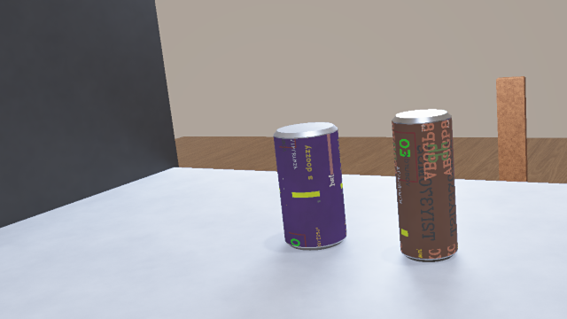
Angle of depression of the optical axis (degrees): 12
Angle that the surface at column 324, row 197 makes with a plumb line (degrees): 0
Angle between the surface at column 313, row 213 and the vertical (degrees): 0
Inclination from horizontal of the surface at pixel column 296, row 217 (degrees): 90
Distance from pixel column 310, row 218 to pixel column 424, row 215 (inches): 5
